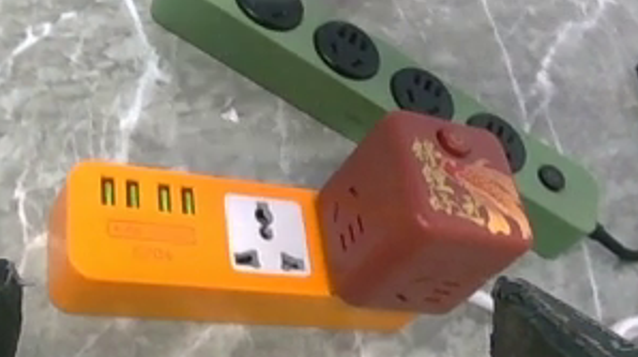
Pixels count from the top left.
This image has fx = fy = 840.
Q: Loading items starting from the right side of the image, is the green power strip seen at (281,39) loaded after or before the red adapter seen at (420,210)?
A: After.
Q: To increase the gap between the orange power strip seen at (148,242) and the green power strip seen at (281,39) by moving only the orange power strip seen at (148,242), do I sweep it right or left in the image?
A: Left.
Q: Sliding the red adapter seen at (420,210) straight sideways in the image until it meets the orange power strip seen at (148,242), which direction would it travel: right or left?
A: Left.
